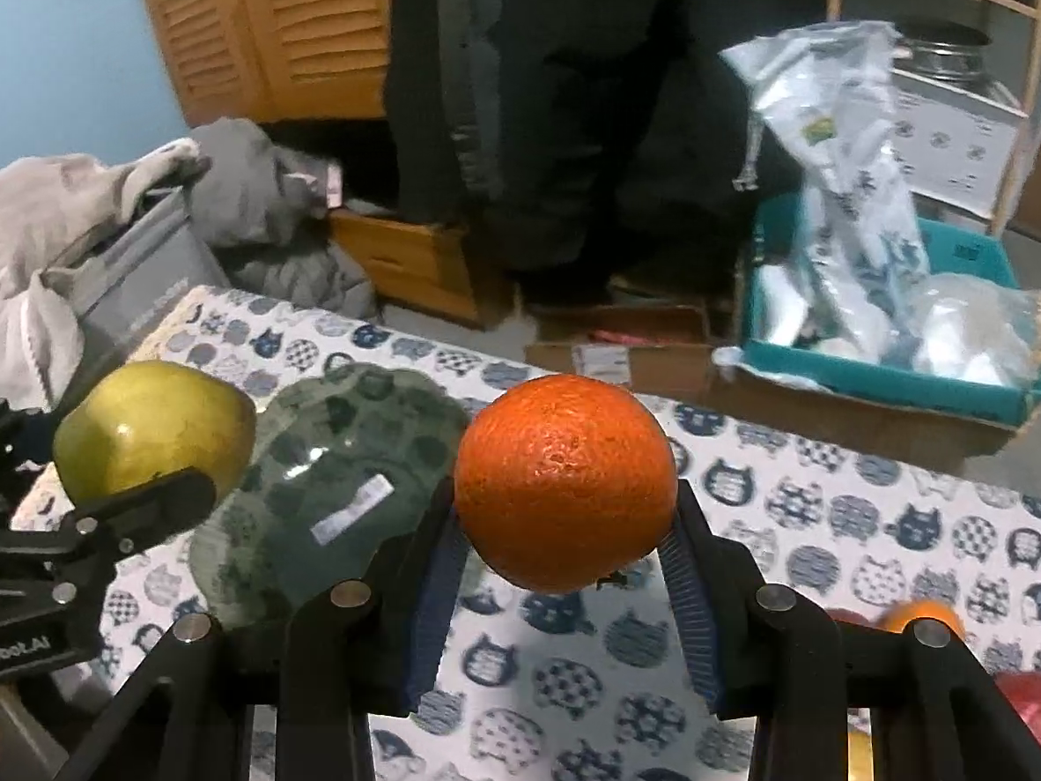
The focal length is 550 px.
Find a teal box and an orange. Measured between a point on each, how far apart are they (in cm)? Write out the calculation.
Teal box: at (954, 250), depth ≈ 57.1 cm
Orange: at (563, 473), depth ≈ 9.1 cm
Gap across the image ≈ 54.3 cm
Depth gap = 57.1 - 9.1 = 48.0 cm
Straight-line distance = √(gap across the image² + depth gap²) = √(54.3² + 48.0²) = 72.5 cm
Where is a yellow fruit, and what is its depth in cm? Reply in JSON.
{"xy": [156, 418], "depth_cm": 13.5}
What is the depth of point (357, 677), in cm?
6.1
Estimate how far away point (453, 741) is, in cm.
25.4
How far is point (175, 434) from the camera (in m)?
0.138
